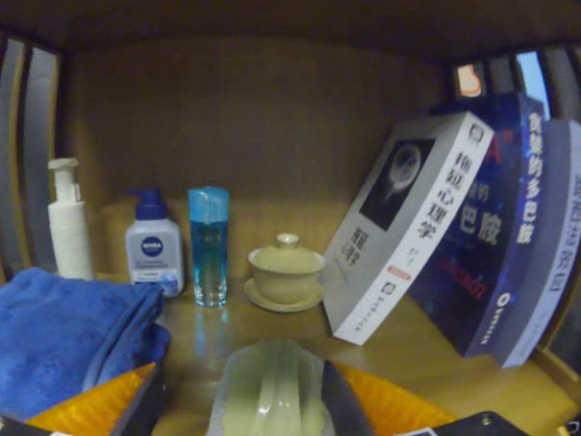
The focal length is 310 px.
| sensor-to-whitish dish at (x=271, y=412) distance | 12 centimetres. |
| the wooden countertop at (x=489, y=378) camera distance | 20 centimetres. |
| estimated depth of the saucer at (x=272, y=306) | 30 centimetres. |
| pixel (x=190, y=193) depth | 28 centimetres. |
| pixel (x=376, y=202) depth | 33 centimetres. |
